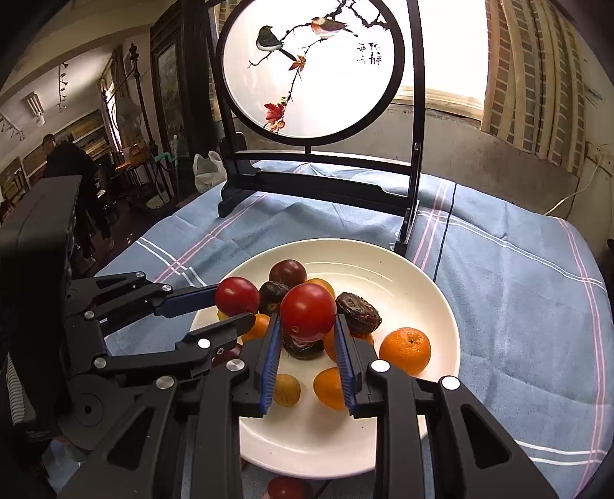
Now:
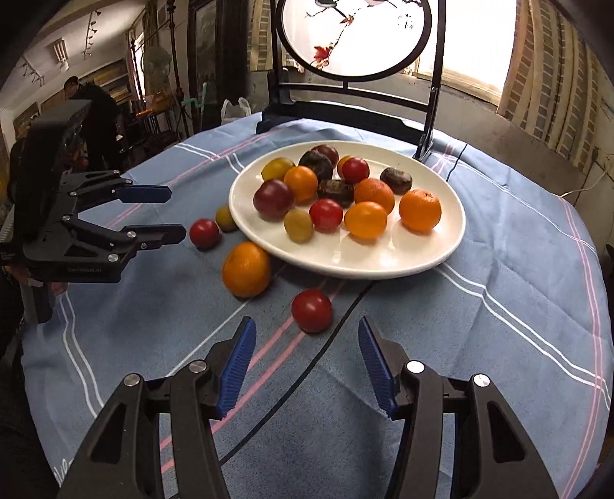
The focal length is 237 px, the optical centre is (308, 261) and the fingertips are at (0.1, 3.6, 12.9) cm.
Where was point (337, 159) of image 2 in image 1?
[303, 280]
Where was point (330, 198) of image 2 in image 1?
[298, 353]
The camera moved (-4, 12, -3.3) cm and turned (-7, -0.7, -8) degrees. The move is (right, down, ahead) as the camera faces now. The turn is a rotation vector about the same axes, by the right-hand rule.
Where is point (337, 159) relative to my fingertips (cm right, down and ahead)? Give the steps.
Match in image 1: (303, 280)
Lens distortion: too large to triangulate
Depth: about 28.7 cm
Right of the camera: about 3.7 cm
Down from the camera: about -13.3 cm
Offset = (right, down, depth) - fingertips = (3.7, -13.3, 28.7) - (0.1, 3.6, 12.9) = (3.6, -16.9, 15.8) cm
Between the fingers? no
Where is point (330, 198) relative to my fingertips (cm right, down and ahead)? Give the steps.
Match in image 1: (298, 353)
Lens distortion: small
Without the rotation = (298, 353) rotated by (7, 0.7, 8) degrees = (291, 319)
Parallax in y = 319 - 198 = 121 px
Pixels from centre = 319 - 261 = 58 px
Depth = (focal length * move down - pixels from centre * move ahead) / parallax = (237 * 12 - 58 * (-3.3)) / 121 = (2844 - (-191.4)) / 121 = 3035.4 / 121 = 25.1 cm
Right of the camera: about 2.4 cm
Down from the camera: about -6.8 cm
Offset = (right, down, depth) - fingertips = (2.4, -6.8, 25.1) - (0.1, 3.6, 12.9) = (2.3, -10.4, 12.2) cm
Between the fingers? no
